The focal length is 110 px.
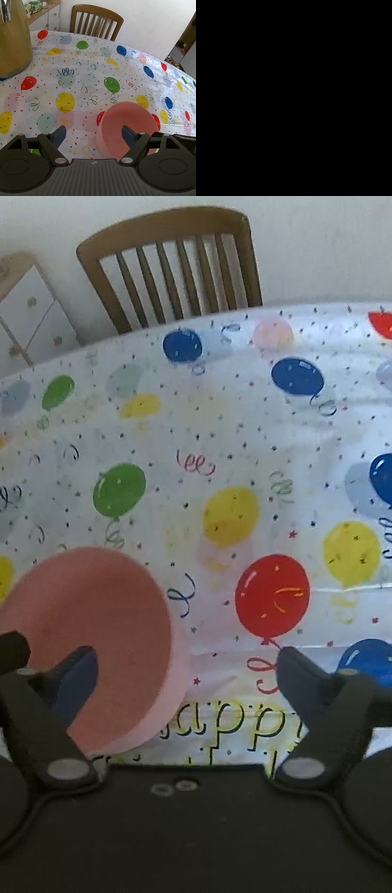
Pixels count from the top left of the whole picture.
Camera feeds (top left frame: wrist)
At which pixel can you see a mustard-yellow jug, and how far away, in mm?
(5, 42), 155 mm

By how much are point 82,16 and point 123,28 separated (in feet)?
1.332

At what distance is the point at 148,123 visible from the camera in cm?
19.7

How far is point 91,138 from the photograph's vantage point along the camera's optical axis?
7.97 inches

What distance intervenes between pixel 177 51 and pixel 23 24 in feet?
10.113

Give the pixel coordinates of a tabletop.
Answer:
[80,72]

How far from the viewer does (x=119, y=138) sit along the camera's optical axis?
8.41 inches

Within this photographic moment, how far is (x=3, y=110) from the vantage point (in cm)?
17.1

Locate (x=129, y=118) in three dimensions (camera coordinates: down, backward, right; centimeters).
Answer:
(4.0, -21.1, 6.0)

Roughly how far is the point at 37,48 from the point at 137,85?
1.091 feet

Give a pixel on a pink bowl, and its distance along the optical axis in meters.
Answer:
[128,120], 0.212 meters

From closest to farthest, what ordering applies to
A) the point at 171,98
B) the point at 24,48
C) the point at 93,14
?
the point at 24,48, the point at 171,98, the point at 93,14

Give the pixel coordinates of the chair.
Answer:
(97, 22)

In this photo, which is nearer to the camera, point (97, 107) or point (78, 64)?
point (97, 107)

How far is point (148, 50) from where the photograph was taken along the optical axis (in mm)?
1117

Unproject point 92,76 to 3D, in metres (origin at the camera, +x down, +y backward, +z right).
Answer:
(-0.056, -0.287, -0.015)

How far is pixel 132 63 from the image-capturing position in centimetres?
36.8

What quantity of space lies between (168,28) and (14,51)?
130.4 cm

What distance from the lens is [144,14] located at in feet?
2.549

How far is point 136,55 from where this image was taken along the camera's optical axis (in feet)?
1.321

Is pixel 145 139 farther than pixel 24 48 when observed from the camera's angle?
No
